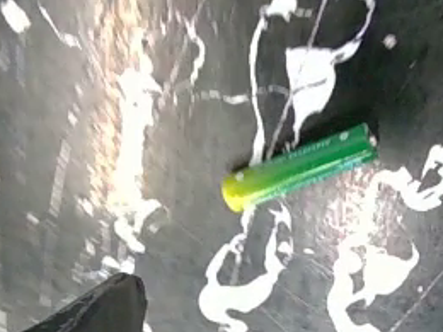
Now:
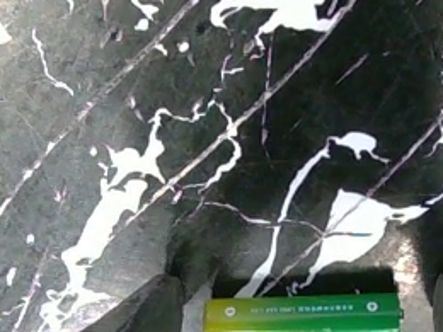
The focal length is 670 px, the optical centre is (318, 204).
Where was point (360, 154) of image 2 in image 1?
[288, 15]
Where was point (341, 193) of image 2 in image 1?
[288, 52]
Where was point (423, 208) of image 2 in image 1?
[356, 42]
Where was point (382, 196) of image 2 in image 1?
[320, 44]
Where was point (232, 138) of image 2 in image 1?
[194, 37]
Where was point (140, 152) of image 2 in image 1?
[137, 72]
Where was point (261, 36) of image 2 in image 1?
out of view
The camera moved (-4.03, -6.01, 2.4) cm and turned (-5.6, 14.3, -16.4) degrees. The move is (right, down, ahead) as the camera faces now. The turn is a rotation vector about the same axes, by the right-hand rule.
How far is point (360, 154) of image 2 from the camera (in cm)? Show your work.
Same point in image 1: (288, 15)
Lens distortion: small
Corrected for the turn = (288, 15) rotated by (5.6, -14.3, 16.4) degrees = (183, -91)
Shift in y = -91 − 154 = -245 px
Pixels from centre = -91 − 204 = -295 px
Depth = (focal length × move down − pixels from centre × move ahead) / shift = (670 × (-6.01) − (-295) × 2.4) / (-245) = (-4026.7 − (-708)) / (-245) = -3318.7 / (-245) = 13.5 cm
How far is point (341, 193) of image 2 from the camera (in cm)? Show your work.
Same point in image 1: (288, 52)
Lens distortion: small
Corrected for the turn = (288, 52) rotated by (5.6, -14.3, 16.4) degrees = (172, -52)
Shift in y = -52 − 193 = -245 px
Pixels from centre = -52 − 204 = -256 px
Depth = (focal length × move down − pixels from centre × move ahead) / shift = (670 × (-6.01) − (-256) × 2.4) / (-245) = (-4026.7 − (-614.4)) / (-245) = -3412.3 / (-245) = 13.9 cm
